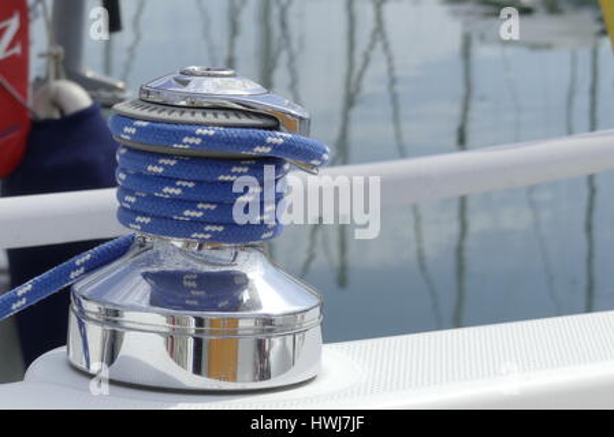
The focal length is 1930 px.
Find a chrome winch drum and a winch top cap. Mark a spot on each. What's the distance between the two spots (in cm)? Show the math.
Chrome winch drum: at (200, 280), depth ≈ 103.7 cm
Winch top cap: at (223, 94), depth ≈ 105.0 cm
Difference in the image plane ≈ 10.2 cm
Depth difference = 105.0 − 103.7 = 1.3 cm
Distance = √(difference in the image plane² + depth difference²) = √(10.2² + 1.3²) = 10.3 cm
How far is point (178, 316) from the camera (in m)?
1.02
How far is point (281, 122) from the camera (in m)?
1.06
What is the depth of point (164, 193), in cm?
105.8
